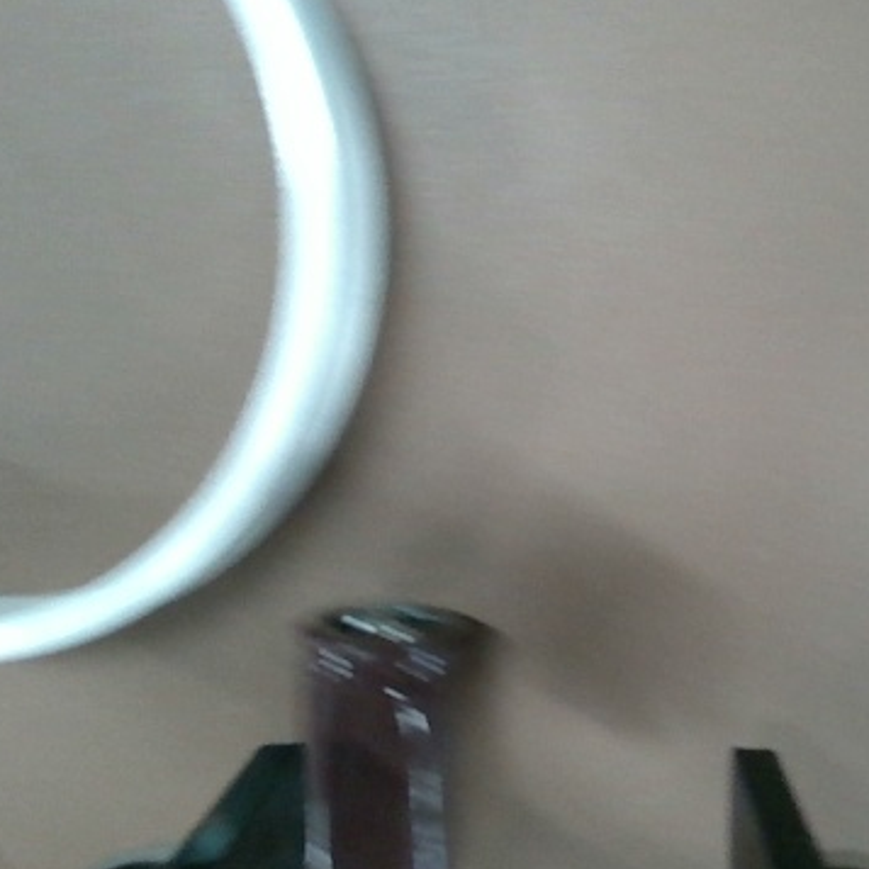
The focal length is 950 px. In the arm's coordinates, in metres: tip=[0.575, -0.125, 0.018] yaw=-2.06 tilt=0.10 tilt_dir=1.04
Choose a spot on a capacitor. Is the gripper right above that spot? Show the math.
Capacitor: at (380, 804)
Spot straight below the gripper: (534, 766)
Offset right in the picture ~ -0.024 m
Offset up in the picture ~ 0.001 m
Picture right, in the arm's axes = (cos(yaw), sin(yaw)) = (cos(-2.06), sin(-2.06)) = (-0.470, -0.883)
Picture up, in the arm's axes = (-sin(yaw), cos(yaw)) = (0.883, -0.470)
Move = offset right * picture right + offset up * picture up = -0.024 * (-0.470, -0.883) + 0.001 * (0.883, -0.470) = (0.012, 0.021) m
Target = tip + move = (0.575, -0.125) + (0.012, 0.021) = (0.587, -0.104) m
Length of the move = sqrt(0.012**2 + 0.021**2) = 0.024 m
Lined up (within 0.02 m)? 0.024 >= 0.02, so no
